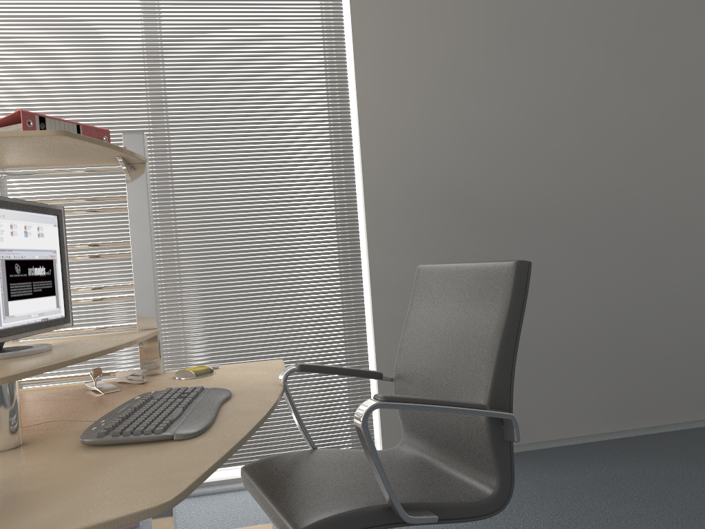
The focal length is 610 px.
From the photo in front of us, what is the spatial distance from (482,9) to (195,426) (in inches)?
108

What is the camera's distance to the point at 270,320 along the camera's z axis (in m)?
3.09

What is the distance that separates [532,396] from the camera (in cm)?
326

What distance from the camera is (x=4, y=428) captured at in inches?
50.2

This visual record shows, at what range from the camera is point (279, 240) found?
310 centimetres

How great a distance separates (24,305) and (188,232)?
1420mm

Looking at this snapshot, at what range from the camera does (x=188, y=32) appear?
3020 millimetres

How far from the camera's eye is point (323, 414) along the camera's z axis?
10.3 ft

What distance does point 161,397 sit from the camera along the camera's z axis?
1.58 meters

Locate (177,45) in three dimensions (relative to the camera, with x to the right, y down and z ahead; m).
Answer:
(-0.86, -1.08, 3.01)

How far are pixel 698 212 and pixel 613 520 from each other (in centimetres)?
193

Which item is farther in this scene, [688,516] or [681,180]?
[681,180]

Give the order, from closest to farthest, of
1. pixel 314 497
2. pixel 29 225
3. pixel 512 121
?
pixel 314 497, pixel 29 225, pixel 512 121

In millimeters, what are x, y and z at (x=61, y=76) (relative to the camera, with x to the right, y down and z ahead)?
(-1392, -898, 2922)

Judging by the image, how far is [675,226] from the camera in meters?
3.42

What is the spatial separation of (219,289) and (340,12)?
1552 millimetres

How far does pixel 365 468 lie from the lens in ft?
5.24

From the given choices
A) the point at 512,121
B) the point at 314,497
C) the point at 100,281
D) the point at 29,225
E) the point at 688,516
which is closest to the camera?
the point at 314,497

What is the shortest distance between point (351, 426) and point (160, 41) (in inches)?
84.7

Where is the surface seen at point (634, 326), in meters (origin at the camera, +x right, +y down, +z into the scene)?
(1.56, 0.34, 3.37)

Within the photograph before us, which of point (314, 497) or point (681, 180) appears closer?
point (314, 497)

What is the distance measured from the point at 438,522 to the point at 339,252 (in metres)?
1.91

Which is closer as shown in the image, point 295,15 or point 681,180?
point 295,15
